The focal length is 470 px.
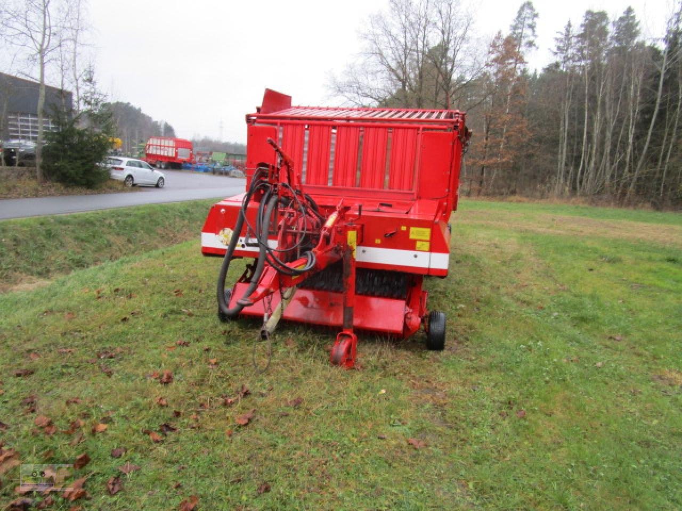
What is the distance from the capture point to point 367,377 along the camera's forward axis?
155 inches

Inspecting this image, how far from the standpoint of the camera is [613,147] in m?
35.1

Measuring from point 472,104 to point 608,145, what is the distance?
391 inches

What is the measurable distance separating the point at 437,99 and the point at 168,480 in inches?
1373

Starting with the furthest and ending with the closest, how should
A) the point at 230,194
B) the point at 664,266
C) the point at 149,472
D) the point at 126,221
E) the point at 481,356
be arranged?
the point at 230,194 → the point at 126,221 → the point at 664,266 → the point at 481,356 → the point at 149,472

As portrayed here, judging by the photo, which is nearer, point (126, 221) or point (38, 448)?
point (38, 448)

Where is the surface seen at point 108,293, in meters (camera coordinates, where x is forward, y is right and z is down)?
(5.84, -2.89, 0.47)

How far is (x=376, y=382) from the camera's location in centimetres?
386

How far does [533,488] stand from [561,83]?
3993 cm

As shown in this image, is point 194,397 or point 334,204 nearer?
point 194,397

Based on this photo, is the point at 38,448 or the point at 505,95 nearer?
the point at 38,448

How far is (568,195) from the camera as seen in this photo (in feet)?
105

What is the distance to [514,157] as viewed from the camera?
3603 cm

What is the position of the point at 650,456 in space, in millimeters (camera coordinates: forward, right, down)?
(3223, 2129, 1386)

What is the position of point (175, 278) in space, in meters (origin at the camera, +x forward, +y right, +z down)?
(6.70, -2.36, 0.33)

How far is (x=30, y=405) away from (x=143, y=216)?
36.7ft

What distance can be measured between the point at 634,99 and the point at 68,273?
36.1 m

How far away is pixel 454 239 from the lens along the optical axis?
40.8 ft

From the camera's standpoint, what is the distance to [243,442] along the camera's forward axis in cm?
296

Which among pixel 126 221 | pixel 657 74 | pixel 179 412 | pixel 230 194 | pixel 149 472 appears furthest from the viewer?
pixel 657 74

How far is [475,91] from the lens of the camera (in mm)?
35094

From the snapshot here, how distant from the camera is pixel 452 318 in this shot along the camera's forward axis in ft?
19.2

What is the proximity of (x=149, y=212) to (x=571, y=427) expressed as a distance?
43.4 feet
